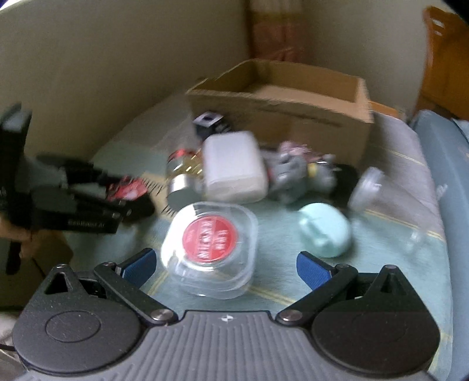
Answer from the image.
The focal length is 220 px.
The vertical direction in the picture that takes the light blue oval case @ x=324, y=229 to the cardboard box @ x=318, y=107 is up.
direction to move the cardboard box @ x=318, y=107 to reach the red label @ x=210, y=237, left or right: left
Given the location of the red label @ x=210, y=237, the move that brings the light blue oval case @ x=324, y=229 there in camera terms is 100 mm to the left, 3 mm down and 14 mm back.
